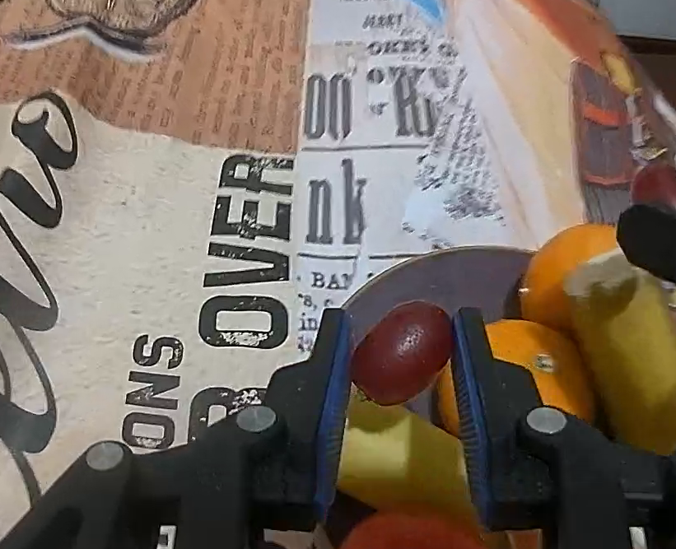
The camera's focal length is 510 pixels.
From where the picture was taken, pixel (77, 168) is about 9.6 inches away.
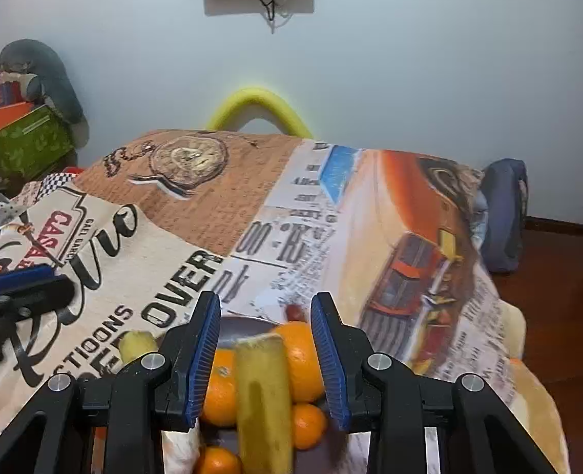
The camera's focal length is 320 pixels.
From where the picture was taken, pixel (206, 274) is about 14.3 inches away.
